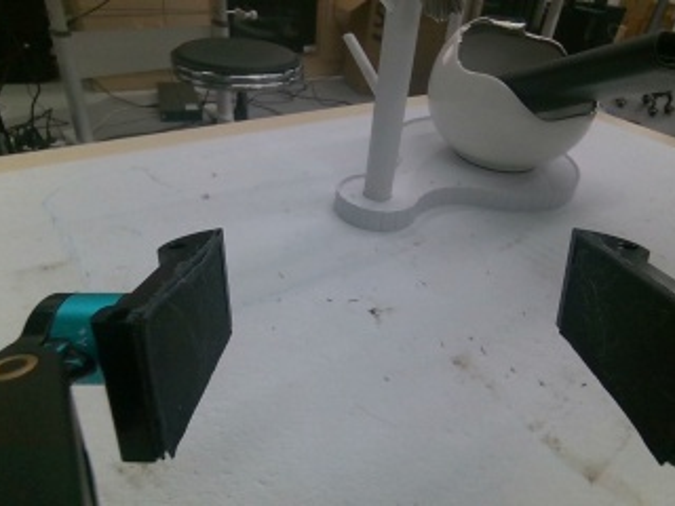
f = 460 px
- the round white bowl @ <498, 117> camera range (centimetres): 33.0
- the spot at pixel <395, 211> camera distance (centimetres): 30.9
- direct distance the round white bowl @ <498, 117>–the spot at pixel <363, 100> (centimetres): 235.2
